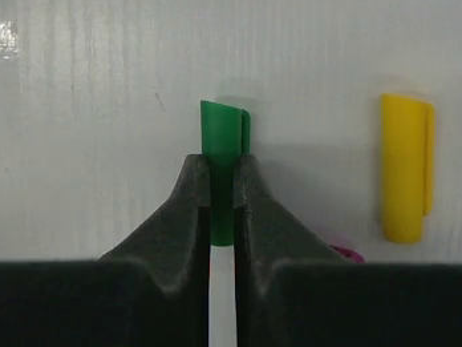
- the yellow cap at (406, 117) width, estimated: 0.014 metres
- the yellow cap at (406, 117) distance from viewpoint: 0.137 metres
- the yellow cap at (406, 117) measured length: 0.040 metres
